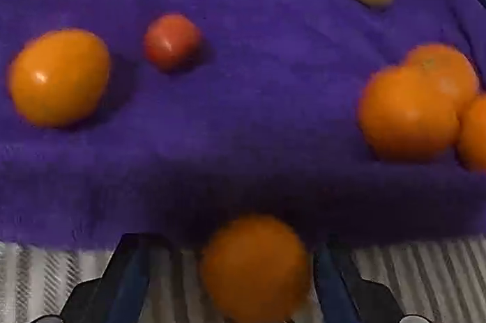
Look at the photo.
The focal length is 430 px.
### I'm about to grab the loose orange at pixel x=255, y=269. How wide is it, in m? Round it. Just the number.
0.03

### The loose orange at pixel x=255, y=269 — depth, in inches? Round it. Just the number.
4

